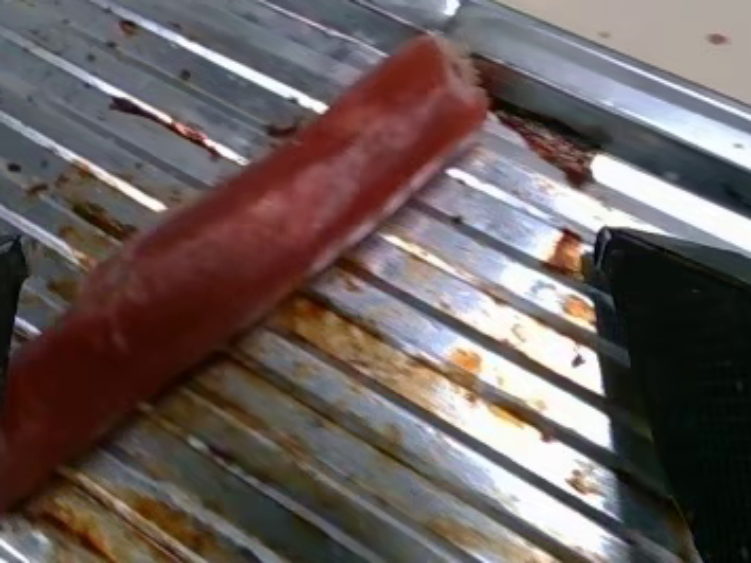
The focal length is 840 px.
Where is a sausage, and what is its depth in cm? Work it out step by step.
Position in the image: (231, 242)
Opposite edges: (169, 215), (253, 324)
Apparent size = sqrt((253 - 169)^2 + (324 - 215)^2) = 138 px
Physical size: about 1.8 cm
Distance from the camera = focal length * physical size / apparent size = 840 * 1.8 / 138 = 11.0 cm
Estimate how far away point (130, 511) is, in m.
0.107
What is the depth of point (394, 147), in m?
0.107
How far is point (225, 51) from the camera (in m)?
0.131
